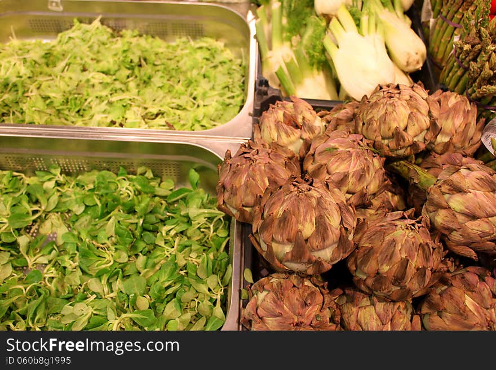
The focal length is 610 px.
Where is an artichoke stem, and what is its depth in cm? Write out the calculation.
Location: (412, 174)
Opposite edges: (390, 163), (433, 183)
Size in the image = √((433 − 390)² + (183 − 163)²) = 47 px
Physical size ≈ 4.7 cm
Distance = focal length × physical size ÷ size in the image = 610 × 4.7 ÷ 47 = 61.0 cm
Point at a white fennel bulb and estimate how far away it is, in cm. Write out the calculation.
Location: (358, 54)
Opposite edges: (339, 9), (372, 90)
Size in the image = √((372 − 339)² + (90 − 9)²) = 87 px
Physical size ≈ 11.2 cm
Distance = focal length × physical size ÷ size in the image = 610 × 11.2 ÷ 87 = 78.5 cm
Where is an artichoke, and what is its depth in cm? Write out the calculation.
Location: (304, 226)
Opposite edges: (253, 227), (354, 226)
Size in the image = √((354 − 253)² + (227 − 226)²) = 101 px
Physical size ≈ 9.0 cm
Distance = focal length × physical size ÷ size in the image = 610 × 9.0 ÷ 101 = 54.4 cm
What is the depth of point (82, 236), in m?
0.73
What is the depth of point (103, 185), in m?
0.78
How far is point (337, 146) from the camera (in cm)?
59.1
